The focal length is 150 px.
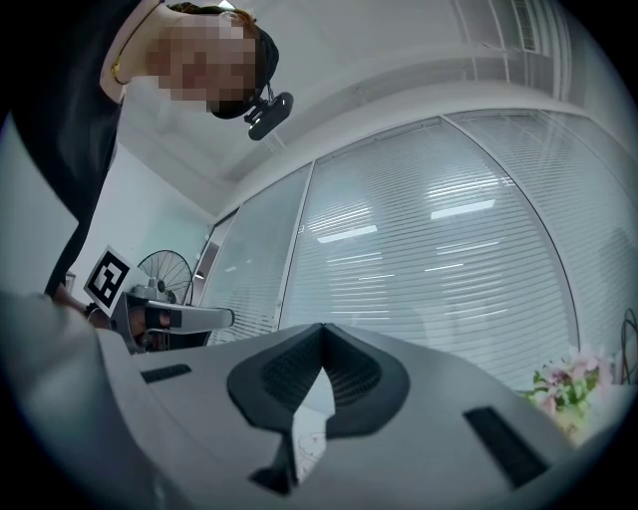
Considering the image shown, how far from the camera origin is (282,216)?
994 millimetres

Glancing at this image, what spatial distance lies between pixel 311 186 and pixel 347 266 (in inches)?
27.24

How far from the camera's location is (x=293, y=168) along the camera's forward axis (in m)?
1.299

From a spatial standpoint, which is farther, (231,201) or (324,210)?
(231,201)

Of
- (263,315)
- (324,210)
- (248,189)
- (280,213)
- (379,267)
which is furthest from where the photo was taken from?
(248,189)

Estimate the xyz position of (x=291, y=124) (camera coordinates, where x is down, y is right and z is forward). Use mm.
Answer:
(-1757, -399, 1664)

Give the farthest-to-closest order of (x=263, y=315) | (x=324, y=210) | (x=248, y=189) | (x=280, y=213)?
(x=248, y=189)
(x=280, y=213)
(x=324, y=210)
(x=263, y=315)

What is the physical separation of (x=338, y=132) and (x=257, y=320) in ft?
5.521

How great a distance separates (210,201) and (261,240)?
1.979m

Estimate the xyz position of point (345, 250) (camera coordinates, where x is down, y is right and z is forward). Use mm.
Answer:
(-9, 102, 620)

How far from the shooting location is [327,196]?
85.8 centimetres

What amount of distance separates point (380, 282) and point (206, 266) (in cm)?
226.2

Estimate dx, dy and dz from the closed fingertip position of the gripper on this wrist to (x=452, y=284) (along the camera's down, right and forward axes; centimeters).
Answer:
(4.1, 39.5, 25.1)

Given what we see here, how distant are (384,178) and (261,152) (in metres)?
2.217

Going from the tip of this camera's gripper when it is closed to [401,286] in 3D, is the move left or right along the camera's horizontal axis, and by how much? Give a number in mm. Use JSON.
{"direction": "right", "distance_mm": 264}

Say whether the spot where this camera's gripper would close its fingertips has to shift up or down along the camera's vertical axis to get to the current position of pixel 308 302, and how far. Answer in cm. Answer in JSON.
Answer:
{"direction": "down", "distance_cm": 15.0}

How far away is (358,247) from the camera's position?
0.594 metres

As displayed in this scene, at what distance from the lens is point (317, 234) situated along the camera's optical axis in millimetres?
750

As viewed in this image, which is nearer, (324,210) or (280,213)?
(324,210)

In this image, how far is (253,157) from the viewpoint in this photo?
2115 millimetres

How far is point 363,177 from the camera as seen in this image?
0.778m

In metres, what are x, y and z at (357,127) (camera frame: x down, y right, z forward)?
(-1.121, 0.327, 1.104)

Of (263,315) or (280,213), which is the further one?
(280,213)

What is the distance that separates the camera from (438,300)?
1.190 ft

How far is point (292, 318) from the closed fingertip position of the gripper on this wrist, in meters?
0.548

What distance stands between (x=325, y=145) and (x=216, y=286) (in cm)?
153.9

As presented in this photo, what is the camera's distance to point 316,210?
84.5cm
